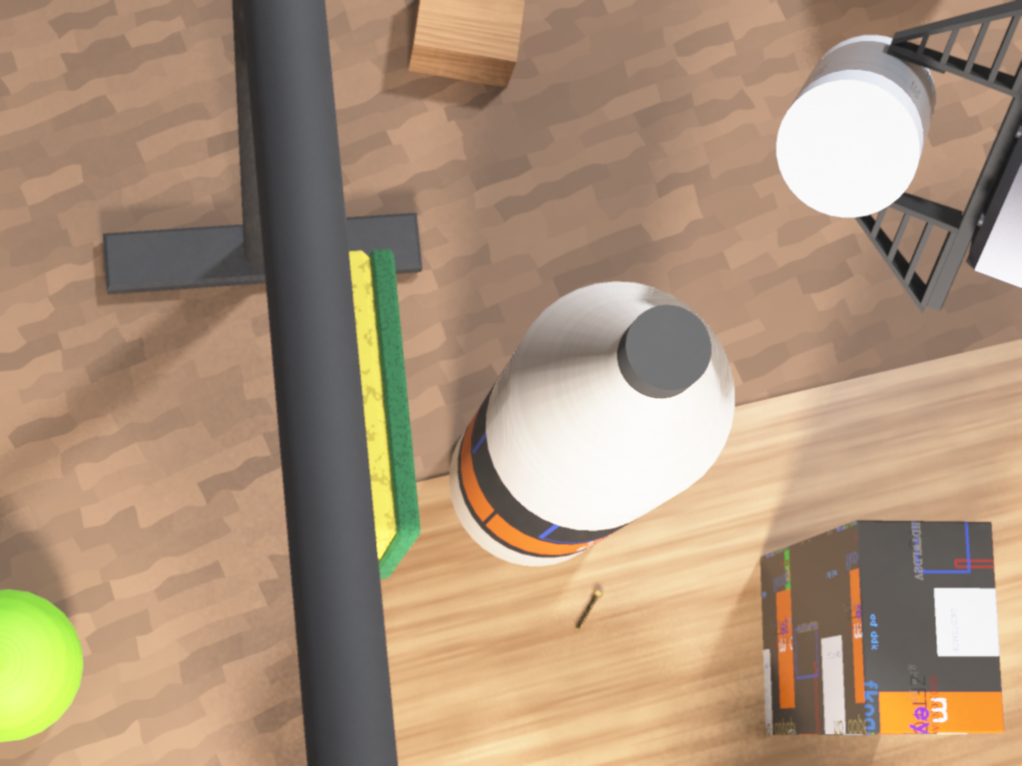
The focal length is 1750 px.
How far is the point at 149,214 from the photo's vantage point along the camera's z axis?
2.961 ft

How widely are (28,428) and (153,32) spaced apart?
0.721ft

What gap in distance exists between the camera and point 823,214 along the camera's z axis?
0.953 metres

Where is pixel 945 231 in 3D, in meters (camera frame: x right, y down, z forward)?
(0.238, -0.083, 0.961)

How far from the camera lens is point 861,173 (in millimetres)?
587

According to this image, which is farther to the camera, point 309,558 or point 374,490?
point 374,490

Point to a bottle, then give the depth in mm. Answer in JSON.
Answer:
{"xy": [856, 129], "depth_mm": 582}

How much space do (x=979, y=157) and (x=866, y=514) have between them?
0.703 ft

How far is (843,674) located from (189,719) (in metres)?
0.317

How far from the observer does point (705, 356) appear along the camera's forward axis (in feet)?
1.965

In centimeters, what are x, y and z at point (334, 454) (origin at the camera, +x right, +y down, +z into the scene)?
(-4.0, 1.6, 40.1)

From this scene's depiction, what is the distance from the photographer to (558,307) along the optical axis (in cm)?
67.1

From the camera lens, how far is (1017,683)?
35.93 inches

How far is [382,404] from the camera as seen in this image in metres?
0.436

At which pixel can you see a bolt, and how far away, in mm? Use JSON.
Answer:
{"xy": [589, 608], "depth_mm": 887}

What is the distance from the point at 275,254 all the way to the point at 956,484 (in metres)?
0.601

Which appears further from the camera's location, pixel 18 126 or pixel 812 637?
pixel 18 126

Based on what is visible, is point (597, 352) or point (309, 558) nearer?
point (309, 558)

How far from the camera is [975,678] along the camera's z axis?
2.461 ft
